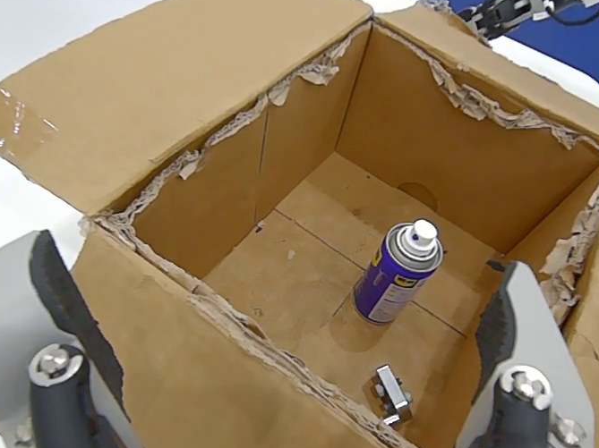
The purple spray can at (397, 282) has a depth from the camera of 12.6 inches.
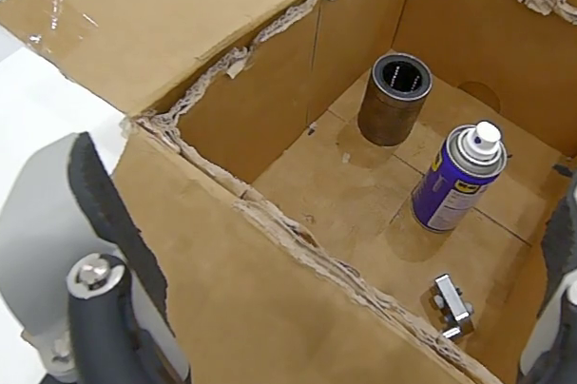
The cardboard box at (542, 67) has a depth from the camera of 15.7 inches.
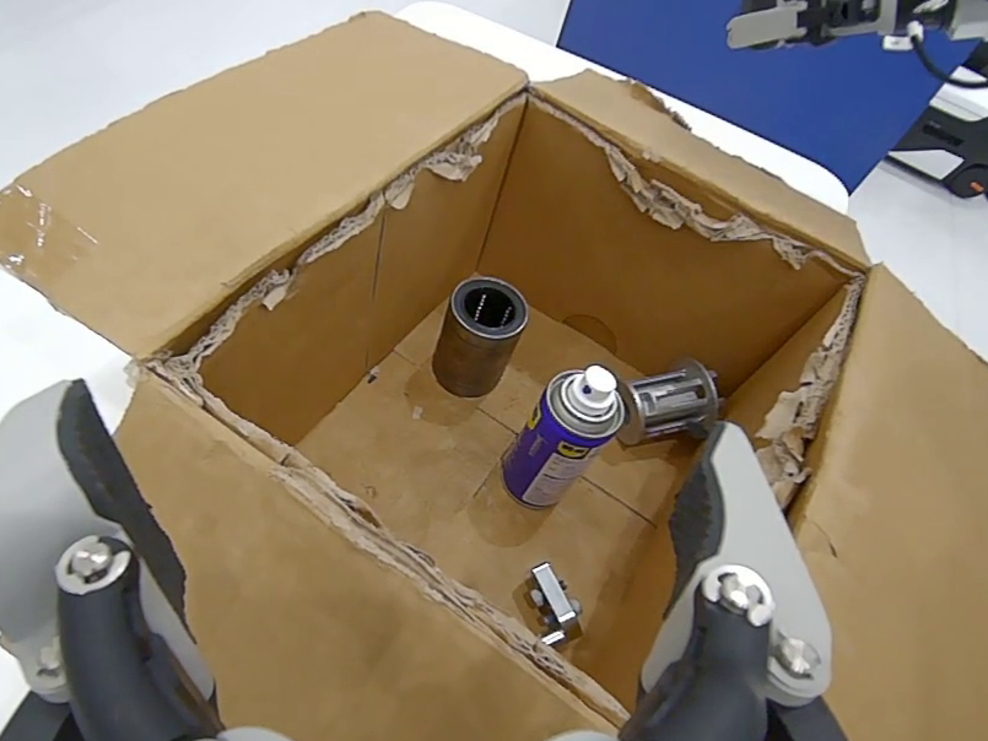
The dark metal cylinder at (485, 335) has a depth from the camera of 14.1 inches.
